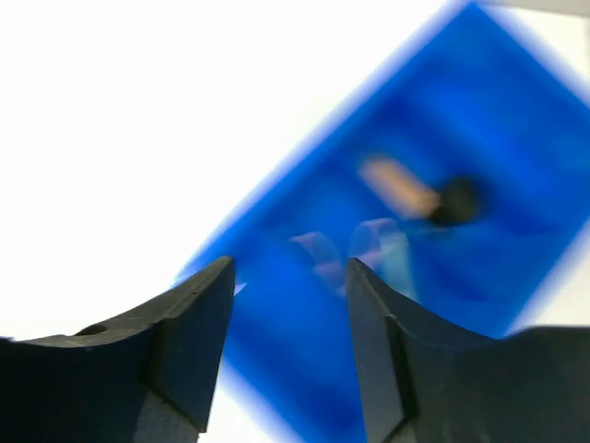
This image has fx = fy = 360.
What distance is the tan cylinder at pixel (398, 186) from the camera at?

Close to 0.31 m.

Find the distance between the blue bin at pixel (304, 369) and the camera.

Its depth is about 0.31 m.

Identify the one closer to the camera: the point at (466, 370) or the point at (298, 52).

the point at (466, 370)

Any idea how far the tan cylinder at pixel (398, 186) is from the blue bin at pixel (304, 369)?

Straight line: 0.18 m.

what depth is the point at (305, 213) at

Roughly 0.33 m from the viewpoint.

which one is more distant the point at (108, 41) or the point at (209, 260)

The point at (108, 41) is the farther one.

From the camera, how far is the point at (263, 329)?

Looks like 0.31 m.

